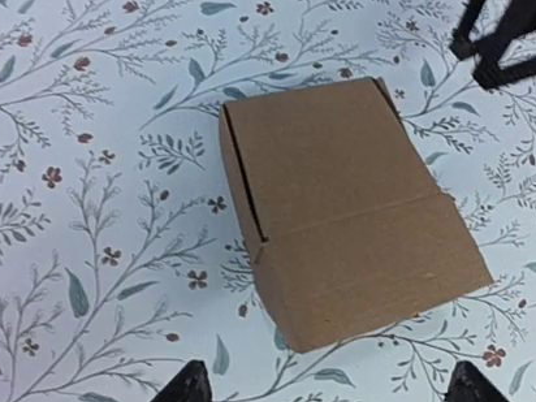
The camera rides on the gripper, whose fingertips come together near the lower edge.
Q1. Tool tip moves 70 mm along its heading. Still short of the box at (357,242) afterwards? Answer in JSON.
A1. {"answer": true}

Q2. In the approach direction, what's the distance between the fingertips and the flowered table cover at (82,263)? (Unit: millimetres) No need to be exact. Answer in JSON.
A2. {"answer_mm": 147}

Q3. For the flowered table cover, what's the left/right correction for the gripper? (Unit: millimetres) No need to be exact. Answer in JSON. Positive means right.
A3. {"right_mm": -168}

